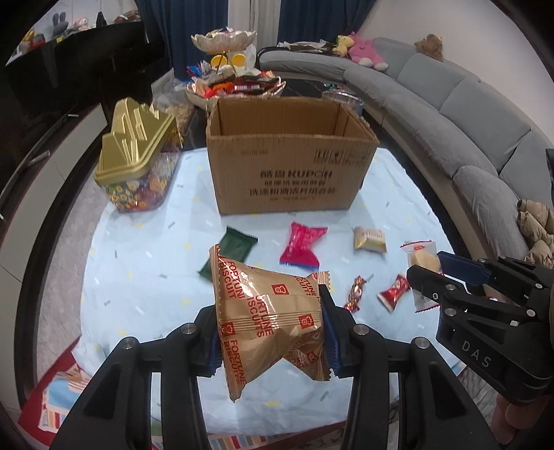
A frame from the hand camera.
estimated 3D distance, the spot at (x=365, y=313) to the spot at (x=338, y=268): 7.9 cm
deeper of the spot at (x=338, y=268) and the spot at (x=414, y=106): The spot at (x=414, y=106)
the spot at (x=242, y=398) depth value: 19.8 cm
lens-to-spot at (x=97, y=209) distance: 86.1 cm
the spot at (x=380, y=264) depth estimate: 31.1 cm
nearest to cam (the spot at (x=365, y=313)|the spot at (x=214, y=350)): The spot at (x=214, y=350)
